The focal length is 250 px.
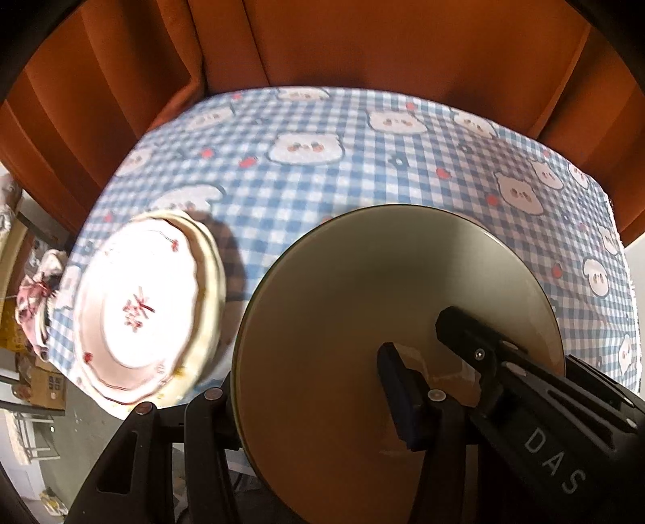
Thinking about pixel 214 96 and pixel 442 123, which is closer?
pixel 442 123

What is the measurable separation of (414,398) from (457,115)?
508mm

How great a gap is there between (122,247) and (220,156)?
0.620 ft

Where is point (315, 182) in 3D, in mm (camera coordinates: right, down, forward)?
(-12, -116, 276)

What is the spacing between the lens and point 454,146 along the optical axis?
0.32m

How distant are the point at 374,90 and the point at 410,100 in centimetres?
7.2

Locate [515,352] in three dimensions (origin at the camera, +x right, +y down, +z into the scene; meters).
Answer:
(0.070, 0.026, 0.070)

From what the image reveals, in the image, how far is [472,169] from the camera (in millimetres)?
295

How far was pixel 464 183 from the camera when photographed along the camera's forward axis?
0.28m

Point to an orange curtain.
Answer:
(363, 40)

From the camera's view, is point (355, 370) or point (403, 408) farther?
point (355, 370)

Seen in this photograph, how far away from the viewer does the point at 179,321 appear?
16.3 cm

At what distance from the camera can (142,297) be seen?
0.19 metres

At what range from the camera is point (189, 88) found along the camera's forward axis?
31.4cm

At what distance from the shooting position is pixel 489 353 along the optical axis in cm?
8.0

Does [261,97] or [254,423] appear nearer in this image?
[254,423]

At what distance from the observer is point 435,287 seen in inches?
4.56
